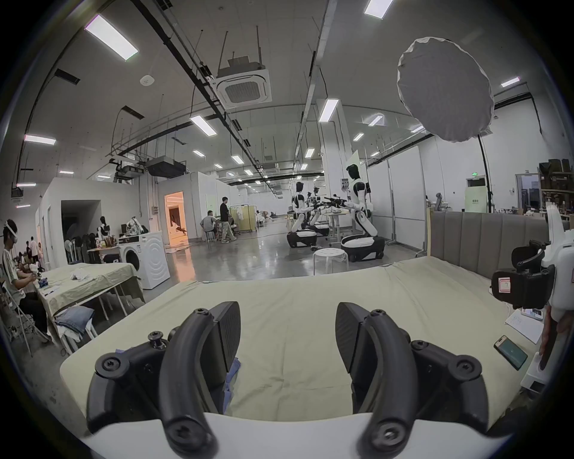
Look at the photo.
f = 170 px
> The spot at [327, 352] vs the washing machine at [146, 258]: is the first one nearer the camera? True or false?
true
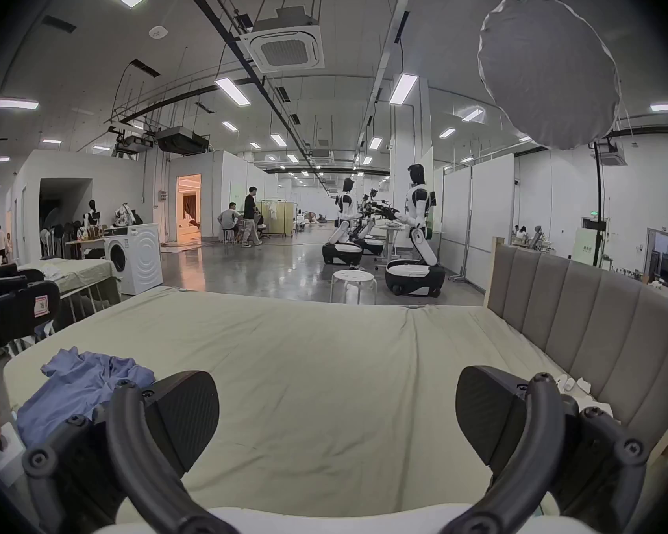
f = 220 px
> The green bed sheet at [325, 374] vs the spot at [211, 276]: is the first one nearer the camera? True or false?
true
